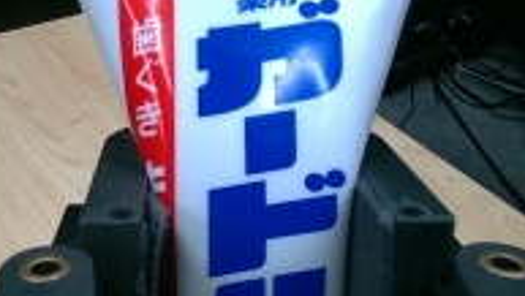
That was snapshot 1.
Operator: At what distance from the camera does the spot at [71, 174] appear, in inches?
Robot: 16.1 inches
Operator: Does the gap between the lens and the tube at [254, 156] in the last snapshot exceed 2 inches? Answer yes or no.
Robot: yes
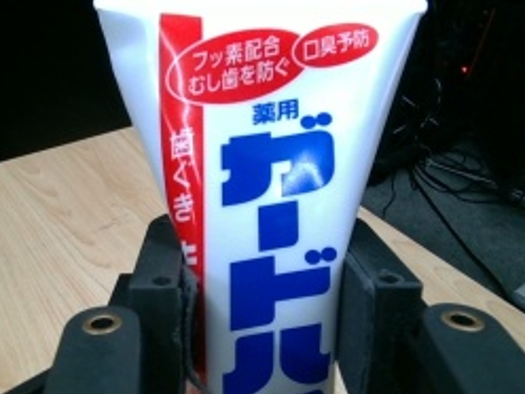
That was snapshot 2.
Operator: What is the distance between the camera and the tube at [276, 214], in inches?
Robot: 3.1 inches
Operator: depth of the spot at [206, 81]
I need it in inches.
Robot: 2.8 inches
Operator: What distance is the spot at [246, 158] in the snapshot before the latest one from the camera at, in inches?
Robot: 3.1 inches
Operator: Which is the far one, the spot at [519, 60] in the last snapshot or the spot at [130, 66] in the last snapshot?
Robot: the spot at [519, 60] in the last snapshot
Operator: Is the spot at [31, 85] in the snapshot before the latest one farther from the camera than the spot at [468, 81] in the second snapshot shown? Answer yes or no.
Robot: no
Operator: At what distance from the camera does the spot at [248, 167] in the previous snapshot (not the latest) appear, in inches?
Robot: 3.1 inches
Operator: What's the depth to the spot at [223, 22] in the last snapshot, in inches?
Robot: 2.7 inches
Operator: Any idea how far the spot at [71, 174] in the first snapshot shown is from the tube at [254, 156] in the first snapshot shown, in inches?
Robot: 14.0 inches
